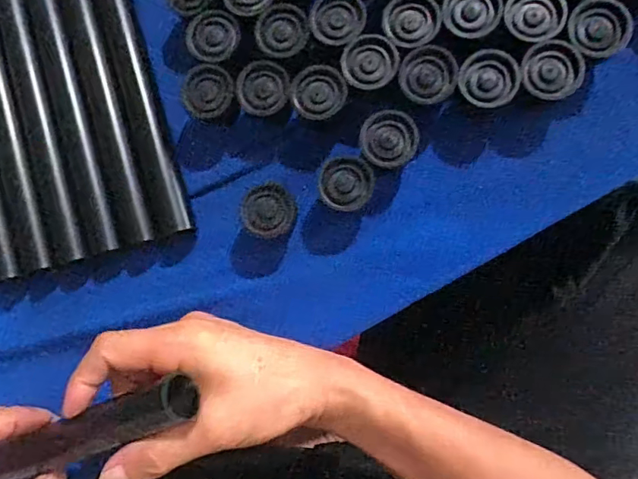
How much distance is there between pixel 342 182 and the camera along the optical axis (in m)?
0.307

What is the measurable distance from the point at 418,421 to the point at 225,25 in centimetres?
27.4

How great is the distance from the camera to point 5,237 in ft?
1.135

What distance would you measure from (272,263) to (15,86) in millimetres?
224

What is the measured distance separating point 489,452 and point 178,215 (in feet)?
0.795

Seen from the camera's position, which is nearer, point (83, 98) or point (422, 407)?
point (422, 407)

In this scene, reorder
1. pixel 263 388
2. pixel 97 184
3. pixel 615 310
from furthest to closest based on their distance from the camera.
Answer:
pixel 615 310 > pixel 97 184 > pixel 263 388

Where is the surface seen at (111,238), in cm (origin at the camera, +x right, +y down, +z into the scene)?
(-14.2, -0.1, 33.6)

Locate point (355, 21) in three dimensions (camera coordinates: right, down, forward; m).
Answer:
(0.023, -0.137, 0.310)

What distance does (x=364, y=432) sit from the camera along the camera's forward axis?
28.4cm

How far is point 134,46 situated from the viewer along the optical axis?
1.140ft

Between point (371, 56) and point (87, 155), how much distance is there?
205 millimetres

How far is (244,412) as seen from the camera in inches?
10.32

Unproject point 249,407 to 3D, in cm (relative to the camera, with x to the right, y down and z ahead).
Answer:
(-3.7, 9.0, 26.4)

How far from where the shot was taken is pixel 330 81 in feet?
1.018

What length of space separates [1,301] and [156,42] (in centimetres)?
22.0

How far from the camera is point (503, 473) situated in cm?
28.3

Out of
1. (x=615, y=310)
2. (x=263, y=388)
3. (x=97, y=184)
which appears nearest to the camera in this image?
(x=263, y=388)

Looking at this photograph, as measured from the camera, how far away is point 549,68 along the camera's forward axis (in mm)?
292

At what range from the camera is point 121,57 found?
347 millimetres

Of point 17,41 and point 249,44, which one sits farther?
point 17,41

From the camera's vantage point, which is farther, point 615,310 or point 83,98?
point 615,310

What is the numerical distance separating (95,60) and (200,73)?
89mm
